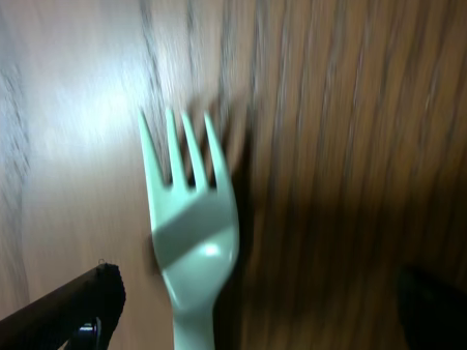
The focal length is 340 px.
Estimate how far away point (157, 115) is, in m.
0.089
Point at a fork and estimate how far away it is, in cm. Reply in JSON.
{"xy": [195, 226], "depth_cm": 9.5}
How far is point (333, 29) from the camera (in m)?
0.077
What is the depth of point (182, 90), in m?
0.086
